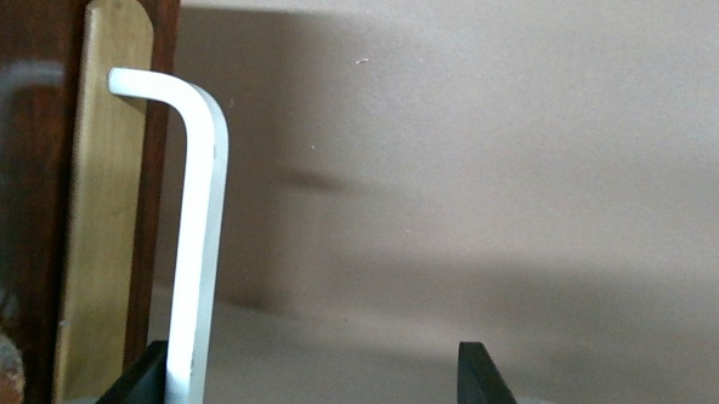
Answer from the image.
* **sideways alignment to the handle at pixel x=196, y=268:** Left by 3.2 centimetres.
